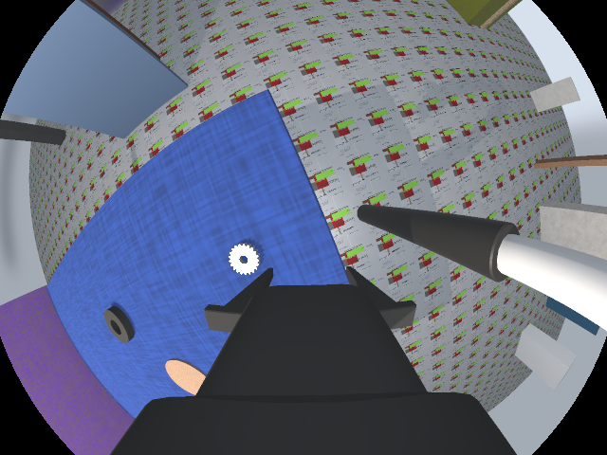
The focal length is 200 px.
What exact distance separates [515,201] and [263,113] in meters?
1.877

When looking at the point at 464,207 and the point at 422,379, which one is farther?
the point at 422,379

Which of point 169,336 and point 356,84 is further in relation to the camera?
point 356,84

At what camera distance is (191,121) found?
93.8 cm

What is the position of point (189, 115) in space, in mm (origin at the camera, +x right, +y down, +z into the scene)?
(-682, -671, 932)

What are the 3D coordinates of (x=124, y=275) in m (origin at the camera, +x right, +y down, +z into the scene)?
(-0.280, 0.075, 0.220)

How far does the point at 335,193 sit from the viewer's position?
3.214 ft

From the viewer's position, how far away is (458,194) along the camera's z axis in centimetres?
95.6

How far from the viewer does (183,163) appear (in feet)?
0.643

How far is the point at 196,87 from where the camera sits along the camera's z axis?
2.968 ft

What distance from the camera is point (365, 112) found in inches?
35.99

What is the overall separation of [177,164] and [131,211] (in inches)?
4.14

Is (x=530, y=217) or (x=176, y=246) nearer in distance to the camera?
(x=176, y=246)

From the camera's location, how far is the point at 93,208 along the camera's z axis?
102.9cm

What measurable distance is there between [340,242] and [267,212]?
2.778ft

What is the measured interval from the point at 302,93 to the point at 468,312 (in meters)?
1.859

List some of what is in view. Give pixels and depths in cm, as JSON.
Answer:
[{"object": "coaster", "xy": [185, 374], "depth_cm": 23.9}, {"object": "gear", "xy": [250, 257], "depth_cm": 20.0}]

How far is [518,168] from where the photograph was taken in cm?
89.7
